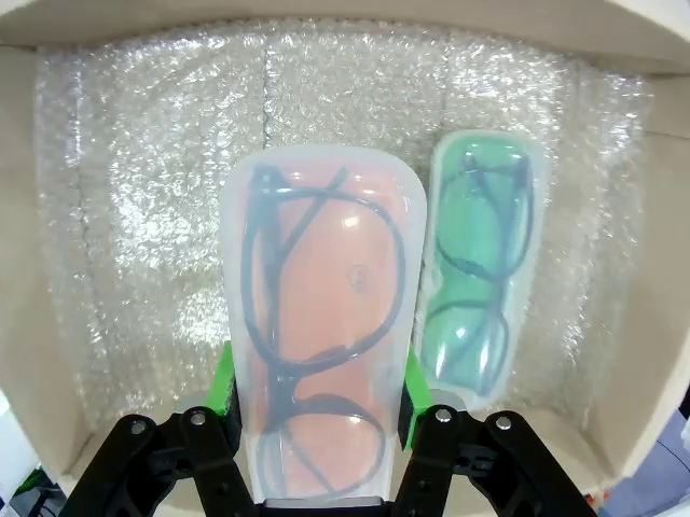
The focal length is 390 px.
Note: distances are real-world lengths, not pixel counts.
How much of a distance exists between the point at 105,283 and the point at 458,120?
0.756ft

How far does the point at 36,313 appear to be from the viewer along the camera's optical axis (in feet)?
0.551

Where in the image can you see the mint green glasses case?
[480,270]

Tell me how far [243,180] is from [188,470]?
83 millimetres

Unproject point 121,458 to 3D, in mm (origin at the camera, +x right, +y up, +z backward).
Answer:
(-55, -48, -76)

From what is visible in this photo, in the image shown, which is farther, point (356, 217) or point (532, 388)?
point (532, 388)

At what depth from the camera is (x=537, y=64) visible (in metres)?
0.173

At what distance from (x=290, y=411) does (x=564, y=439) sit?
20.3 centimetres

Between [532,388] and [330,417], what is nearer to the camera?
[330,417]

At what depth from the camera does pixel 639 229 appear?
180 millimetres

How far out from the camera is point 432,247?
193 millimetres

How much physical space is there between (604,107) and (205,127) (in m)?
0.223

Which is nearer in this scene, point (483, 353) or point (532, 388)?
point (483, 353)

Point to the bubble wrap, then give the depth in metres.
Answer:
[141,215], 0.202 metres

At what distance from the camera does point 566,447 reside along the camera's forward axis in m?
0.208

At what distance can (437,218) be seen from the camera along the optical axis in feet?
0.619

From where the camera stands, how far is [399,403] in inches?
4.80

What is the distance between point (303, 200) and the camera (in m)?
0.105

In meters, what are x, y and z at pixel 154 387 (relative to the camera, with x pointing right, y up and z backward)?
(-0.133, -0.085, -0.239)

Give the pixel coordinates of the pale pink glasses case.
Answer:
[318,324]
